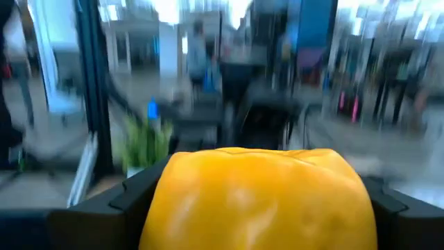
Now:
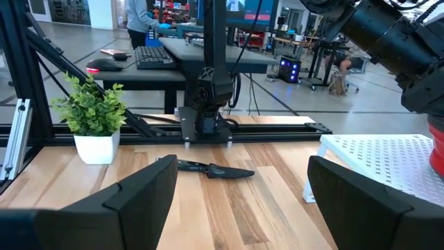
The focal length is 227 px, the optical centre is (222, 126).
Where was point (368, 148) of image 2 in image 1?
out of view
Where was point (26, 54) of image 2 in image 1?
[100, 99]
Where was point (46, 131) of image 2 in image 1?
[107, 164]
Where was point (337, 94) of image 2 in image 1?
[412, 133]
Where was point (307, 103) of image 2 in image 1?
[373, 143]
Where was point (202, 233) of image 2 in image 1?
out of view
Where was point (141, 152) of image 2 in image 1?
hidden
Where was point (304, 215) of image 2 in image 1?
out of view
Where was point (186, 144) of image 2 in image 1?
hidden
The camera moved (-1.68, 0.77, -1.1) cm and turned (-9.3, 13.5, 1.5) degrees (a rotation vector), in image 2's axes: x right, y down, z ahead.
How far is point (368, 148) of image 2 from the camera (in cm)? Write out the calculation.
In image 1: out of view, so can't triangulate
Depth: about 34.4 cm
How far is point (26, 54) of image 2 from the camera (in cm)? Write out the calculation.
In image 1: (100, 99)
Lens distortion: small
With the camera's turn undone = (100, 99) rotated by (9.3, -13.5, -1.5) degrees = (11, 56)
Disparity in x = 11 - 26 = -15 px
Pixels from centre = 11 - 222 = -211 px
Depth = (focal length * move right - pixels from centre * move ahead) / disparity = (227 * (-1.68) - (-211) * (-1.1)) / (-15) = (-381.36 - 232.1) / (-15) = -613.46 / (-15) = 40.9 cm
